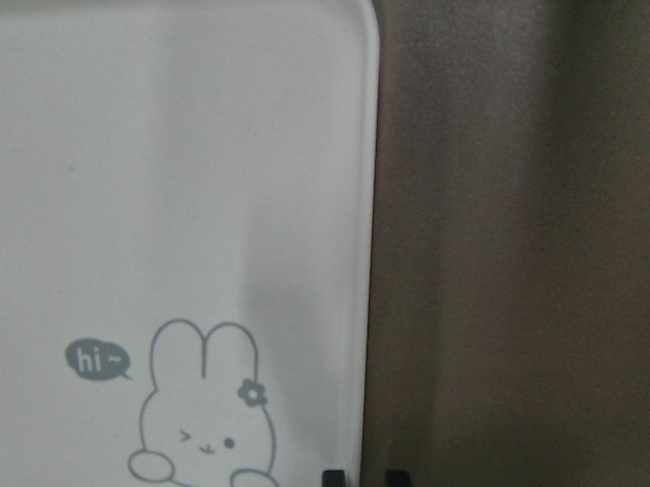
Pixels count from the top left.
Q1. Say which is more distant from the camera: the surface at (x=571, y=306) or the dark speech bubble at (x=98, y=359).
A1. The dark speech bubble at (x=98, y=359).

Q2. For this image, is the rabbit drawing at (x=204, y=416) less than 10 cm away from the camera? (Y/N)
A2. N.

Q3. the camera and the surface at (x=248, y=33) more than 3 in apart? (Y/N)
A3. Y.

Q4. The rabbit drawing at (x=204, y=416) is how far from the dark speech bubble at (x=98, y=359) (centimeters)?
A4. 4.7 cm.

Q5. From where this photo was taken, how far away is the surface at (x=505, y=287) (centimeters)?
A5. 14.2 cm.

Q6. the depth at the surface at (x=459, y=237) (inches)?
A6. 5.7 in.

